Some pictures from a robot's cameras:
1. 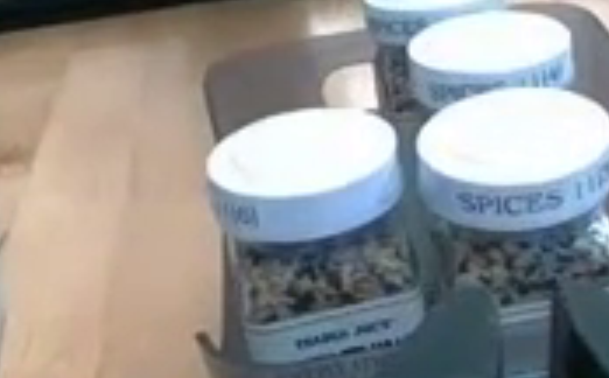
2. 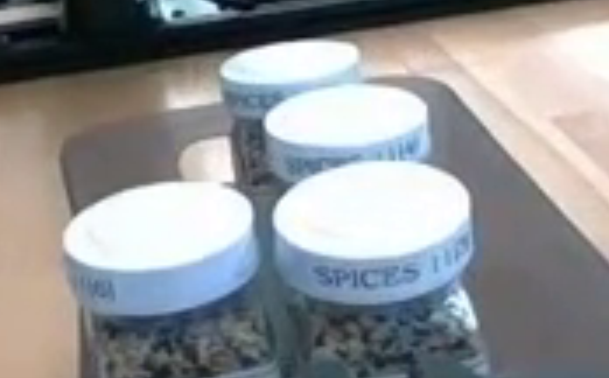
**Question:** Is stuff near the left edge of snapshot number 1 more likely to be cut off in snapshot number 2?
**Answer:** yes

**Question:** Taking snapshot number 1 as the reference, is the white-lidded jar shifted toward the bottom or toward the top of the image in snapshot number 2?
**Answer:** toward the bottom

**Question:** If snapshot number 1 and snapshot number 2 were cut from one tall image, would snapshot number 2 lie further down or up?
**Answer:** up

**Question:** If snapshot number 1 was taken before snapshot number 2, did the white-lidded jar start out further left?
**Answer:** no

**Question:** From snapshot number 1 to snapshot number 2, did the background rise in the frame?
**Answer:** no

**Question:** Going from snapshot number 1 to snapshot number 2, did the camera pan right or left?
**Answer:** right

